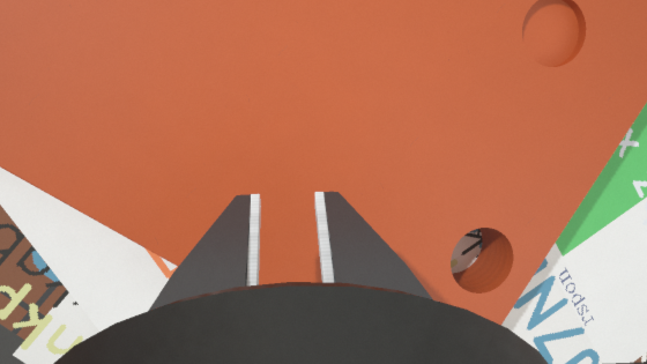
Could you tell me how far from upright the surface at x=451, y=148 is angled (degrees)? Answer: 90
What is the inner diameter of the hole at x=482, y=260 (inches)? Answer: 1
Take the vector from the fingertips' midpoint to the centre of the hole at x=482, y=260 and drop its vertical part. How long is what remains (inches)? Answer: 3
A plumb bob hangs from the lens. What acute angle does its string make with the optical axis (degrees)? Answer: 16
